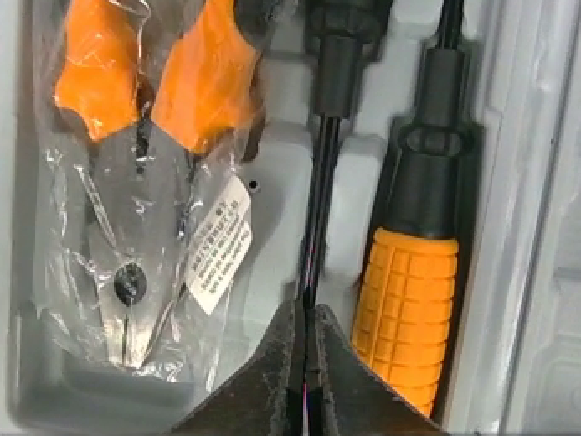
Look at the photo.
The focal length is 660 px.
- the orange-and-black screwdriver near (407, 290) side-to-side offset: right: 23 mm
